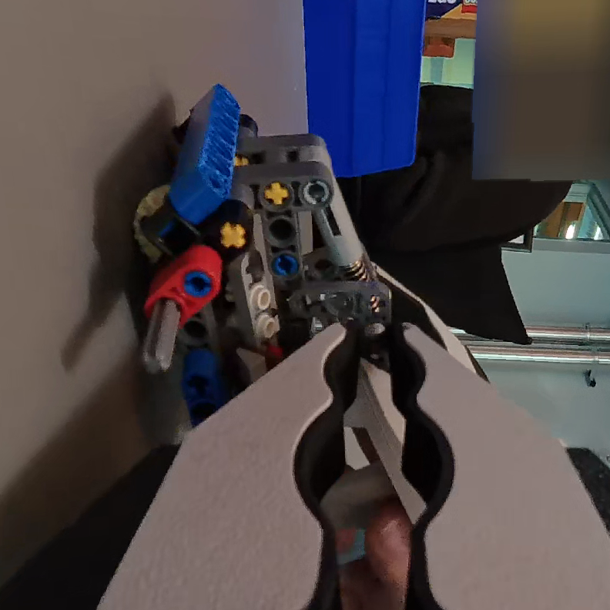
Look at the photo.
Input: Is the surface at 497,270 less than 30 inches out from the lens?
1: Yes
2: No
Output: 2
Input: Determine the distance from the surface at 444,495 to the surface at 497,270.
1: 103.9 inches
2: 49.0 inches
Output: 2
Input: How far is the surface at 206,206 from me, looking through this camera?
1: 4.8 inches
2: 7.3 inches
Output: 1
Input: The surface at 330,132 and the surface at 444,495: which is further from the camera?
1: the surface at 330,132
2: the surface at 444,495
Output: 1
Input: What is the depth value of the surface at 225,155?
1: 10.4 inches
2: 2.6 inches
3: 1.3 inches
4: 5.2 inches
Output: 4
Input: Work out how far the surface at 330,132 is from the surface at 225,155.
1: 6.2 inches
2: 10.0 inches
3: 3.8 inches
4: 16.2 inches
Output: 4
